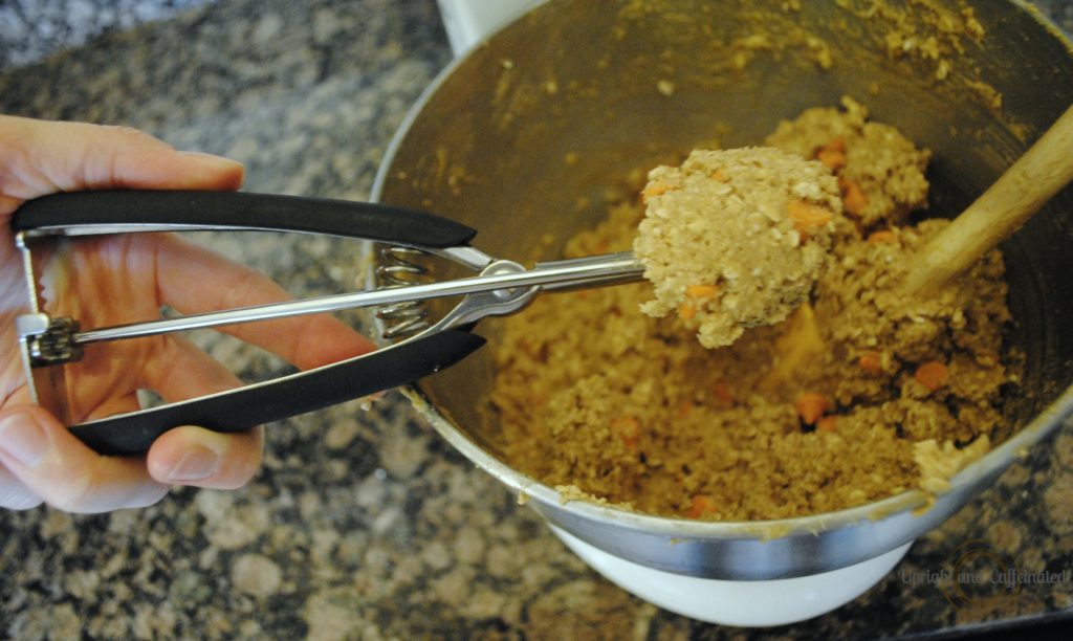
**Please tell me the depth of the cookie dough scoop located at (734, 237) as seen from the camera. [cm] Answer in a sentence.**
The range from the camera to the cookie dough scoop located at (734, 237) is 28.4 centimeters.

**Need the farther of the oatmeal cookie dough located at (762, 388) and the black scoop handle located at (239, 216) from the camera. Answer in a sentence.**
Given the oatmeal cookie dough located at (762, 388) and the black scoop handle located at (239, 216), the farther one from the lens is the oatmeal cookie dough.

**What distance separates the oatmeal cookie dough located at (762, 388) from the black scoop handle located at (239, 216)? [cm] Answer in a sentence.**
The vector from the oatmeal cookie dough located at (762, 388) to the black scoop handle located at (239, 216) has a length of 17.4 centimeters.

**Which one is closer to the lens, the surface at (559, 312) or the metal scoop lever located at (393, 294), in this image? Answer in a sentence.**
For the surface at (559, 312) versus the metal scoop lever located at (393, 294), closer to the camera is the metal scoop lever located at (393, 294).

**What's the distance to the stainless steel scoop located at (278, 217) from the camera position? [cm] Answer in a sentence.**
Seen from the camera, the stainless steel scoop located at (278, 217) lies at a depth of 28.0 centimeters.

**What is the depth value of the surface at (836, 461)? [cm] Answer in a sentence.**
The surface at (836, 461) lies at roughly 32.0 centimeters from the camera.

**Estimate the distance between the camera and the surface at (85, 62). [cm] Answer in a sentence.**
The camera sees the surface at (85, 62) at a depth of 46.2 centimeters.

